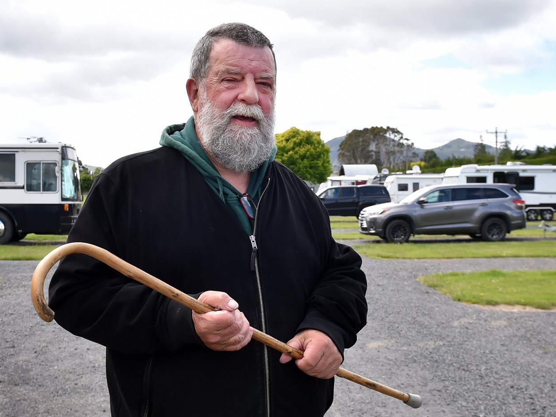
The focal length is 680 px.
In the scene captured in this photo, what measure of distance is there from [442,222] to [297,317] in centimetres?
1711

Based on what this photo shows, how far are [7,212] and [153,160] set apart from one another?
1610 cm

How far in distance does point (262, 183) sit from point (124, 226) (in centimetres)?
53

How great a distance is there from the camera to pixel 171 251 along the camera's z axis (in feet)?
6.76

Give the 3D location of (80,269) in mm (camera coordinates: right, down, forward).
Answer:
(-580, 180, 1984)

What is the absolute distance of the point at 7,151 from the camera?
1705cm

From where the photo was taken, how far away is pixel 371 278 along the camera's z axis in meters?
11.0

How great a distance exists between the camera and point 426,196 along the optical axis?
1903 cm

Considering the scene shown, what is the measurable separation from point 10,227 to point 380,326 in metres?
12.5

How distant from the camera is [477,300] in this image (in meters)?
8.73

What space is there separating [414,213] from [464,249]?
2606 millimetres

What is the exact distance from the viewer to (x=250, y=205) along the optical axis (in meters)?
2.30

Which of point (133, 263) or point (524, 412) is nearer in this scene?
point (133, 263)

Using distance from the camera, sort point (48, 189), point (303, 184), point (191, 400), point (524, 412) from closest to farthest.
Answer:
point (191, 400), point (303, 184), point (524, 412), point (48, 189)

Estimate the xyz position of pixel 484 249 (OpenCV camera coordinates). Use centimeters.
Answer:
(476, 95, 1601)

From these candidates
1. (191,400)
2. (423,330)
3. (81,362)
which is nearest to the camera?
(191,400)

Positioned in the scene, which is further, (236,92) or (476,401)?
(476,401)

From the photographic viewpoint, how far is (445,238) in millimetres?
20351

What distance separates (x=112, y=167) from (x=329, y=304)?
2.74 ft

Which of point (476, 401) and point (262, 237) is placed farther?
point (476, 401)

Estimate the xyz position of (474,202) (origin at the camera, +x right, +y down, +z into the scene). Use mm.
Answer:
(5338, -176, 18916)

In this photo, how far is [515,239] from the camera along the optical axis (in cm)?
1959

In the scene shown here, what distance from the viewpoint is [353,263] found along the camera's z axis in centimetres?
255
